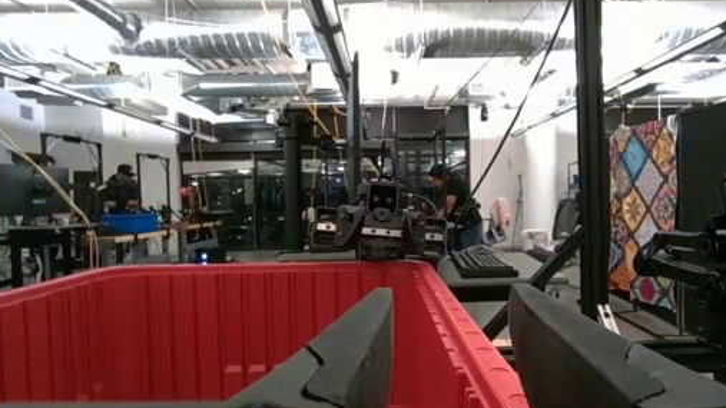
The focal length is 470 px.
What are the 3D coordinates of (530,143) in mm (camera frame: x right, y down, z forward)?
(2053, -735, 5529)

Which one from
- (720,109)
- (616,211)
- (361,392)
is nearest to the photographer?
(361,392)

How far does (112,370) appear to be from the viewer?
1.921ft

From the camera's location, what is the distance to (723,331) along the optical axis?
0.730 metres

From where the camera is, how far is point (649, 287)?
357.6 centimetres

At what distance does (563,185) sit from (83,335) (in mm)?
5330

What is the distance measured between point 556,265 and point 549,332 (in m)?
0.723

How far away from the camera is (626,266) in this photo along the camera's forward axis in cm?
390.0

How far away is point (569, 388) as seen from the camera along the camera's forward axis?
0.071 m

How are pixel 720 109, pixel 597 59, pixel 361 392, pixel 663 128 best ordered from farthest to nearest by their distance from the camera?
pixel 663 128, pixel 720 109, pixel 597 59, pixel 361 392

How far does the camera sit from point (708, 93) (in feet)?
15.128

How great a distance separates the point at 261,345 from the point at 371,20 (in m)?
4.271

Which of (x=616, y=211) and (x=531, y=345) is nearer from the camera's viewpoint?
(x=531, y=345)

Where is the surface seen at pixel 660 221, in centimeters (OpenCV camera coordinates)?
(235.4, 13.4, 344.4)

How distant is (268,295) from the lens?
22.77 inches

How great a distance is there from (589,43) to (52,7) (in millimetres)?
4933

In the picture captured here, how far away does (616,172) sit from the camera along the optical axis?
13.422 feet

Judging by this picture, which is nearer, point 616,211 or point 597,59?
point 597,59

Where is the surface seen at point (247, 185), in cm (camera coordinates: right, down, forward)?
(-152.6, -24.2, 634.6)

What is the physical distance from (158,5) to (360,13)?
1816 millimetres

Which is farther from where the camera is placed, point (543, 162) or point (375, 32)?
point (543, 162)

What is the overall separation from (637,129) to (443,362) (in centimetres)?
422.1

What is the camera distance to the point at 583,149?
746 millimetres
